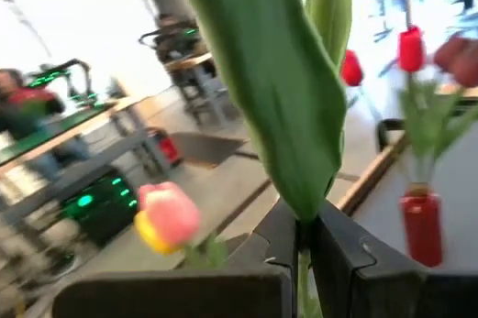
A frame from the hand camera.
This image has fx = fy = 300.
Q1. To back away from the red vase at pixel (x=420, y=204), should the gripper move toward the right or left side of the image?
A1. left

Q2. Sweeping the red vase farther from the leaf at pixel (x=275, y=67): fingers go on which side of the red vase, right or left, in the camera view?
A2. left

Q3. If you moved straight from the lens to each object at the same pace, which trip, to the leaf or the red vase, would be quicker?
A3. the leaf

